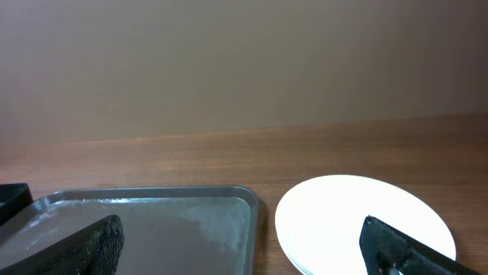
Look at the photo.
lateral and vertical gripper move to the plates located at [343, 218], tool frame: Right by 5.1 inches and down by 6.2 inches.
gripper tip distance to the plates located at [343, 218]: 10.6 inches.
